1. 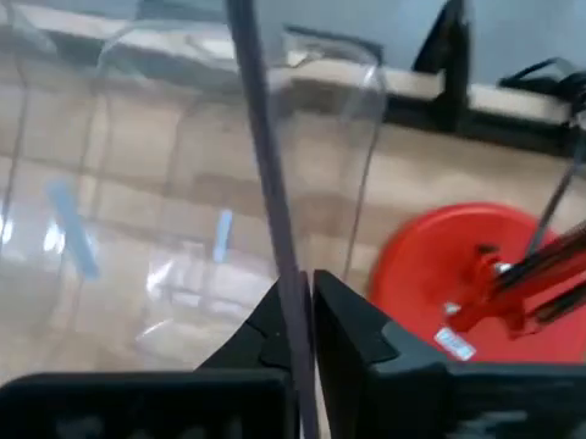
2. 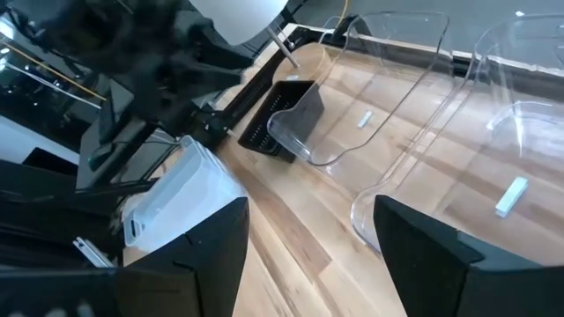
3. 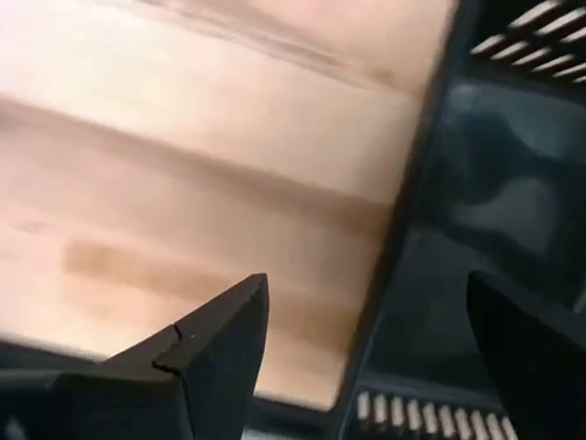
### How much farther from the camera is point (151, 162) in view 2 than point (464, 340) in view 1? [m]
0.686 metres

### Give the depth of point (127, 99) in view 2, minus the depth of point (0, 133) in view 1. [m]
0.667 metres

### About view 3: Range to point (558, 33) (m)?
0.113 metres

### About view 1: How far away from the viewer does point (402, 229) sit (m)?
0.309 metres

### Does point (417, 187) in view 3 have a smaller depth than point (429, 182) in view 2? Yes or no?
Yes

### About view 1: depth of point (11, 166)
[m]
0.354 metres

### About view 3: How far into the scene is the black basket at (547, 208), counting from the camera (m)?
0.138 metres

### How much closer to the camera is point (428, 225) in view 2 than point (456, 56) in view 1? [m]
0.207 metres

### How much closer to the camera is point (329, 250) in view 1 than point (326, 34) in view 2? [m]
0.350 metres

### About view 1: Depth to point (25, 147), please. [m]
0.354 metres

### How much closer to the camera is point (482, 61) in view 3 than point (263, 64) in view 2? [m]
0.704 metres

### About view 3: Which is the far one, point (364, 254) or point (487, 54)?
Point (364, 254)

